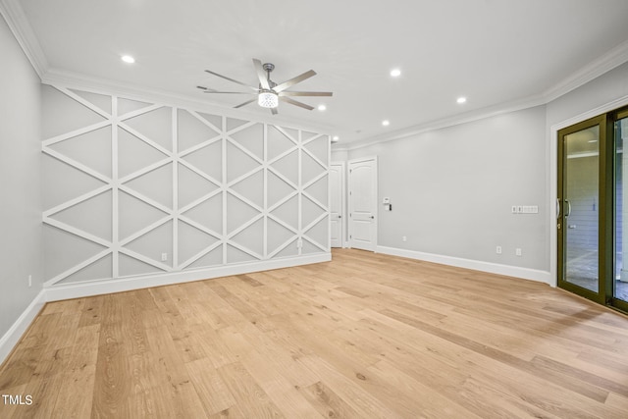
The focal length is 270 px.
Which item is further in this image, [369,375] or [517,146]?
[517,146]

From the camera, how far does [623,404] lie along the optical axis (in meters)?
1.64

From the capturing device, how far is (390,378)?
1885mm

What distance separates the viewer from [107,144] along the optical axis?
3.80 m

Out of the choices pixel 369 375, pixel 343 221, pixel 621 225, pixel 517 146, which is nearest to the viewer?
pixel 369 375

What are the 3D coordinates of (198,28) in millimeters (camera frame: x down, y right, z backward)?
(-1778, -1135, -2689)

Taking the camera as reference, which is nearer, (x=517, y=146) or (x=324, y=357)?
(x=324, y=357)

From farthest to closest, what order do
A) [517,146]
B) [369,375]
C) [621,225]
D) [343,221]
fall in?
[343,221]
[517,146]
[621,225]
[369,375]

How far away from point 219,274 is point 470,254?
183 inches

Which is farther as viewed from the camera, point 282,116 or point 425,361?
point 282,116

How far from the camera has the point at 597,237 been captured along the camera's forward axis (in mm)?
3383

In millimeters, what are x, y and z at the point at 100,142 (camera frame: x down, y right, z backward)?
(-919, -2940, -3762)

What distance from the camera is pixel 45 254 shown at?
3.44 metres

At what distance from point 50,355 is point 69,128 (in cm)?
285

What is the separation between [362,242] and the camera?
7406 mm

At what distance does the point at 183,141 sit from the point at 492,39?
169 inches

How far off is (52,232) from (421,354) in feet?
14.7

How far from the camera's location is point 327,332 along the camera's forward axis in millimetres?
2594

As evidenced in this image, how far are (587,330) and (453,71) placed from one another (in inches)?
126

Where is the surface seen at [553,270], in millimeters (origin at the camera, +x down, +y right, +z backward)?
(908, 3579, -4074)

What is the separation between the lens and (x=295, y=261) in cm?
553

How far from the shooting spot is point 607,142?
3.25 meters

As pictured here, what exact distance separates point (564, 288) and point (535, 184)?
1.63 metres
